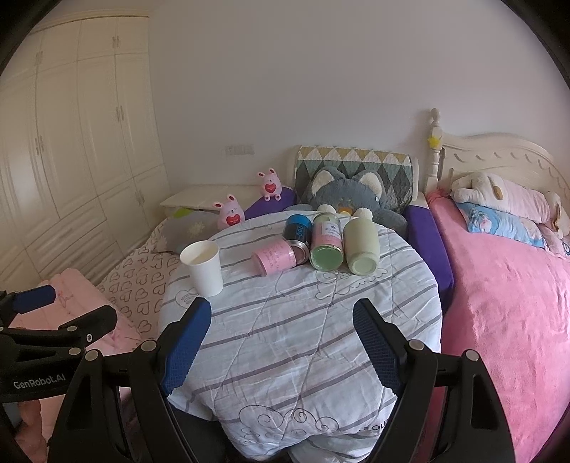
If a scanner read the photo column by column starting from the right, which would it reach first: the blue-black can at x=298, y=232 or the white paper cup at x=200, y=256? Answer: the blue-black can
Would it be false to say the white paper cup at x=200, y=256 is to the left of the blue-black can at x=298, y=232 from the camera's view? Answer: no
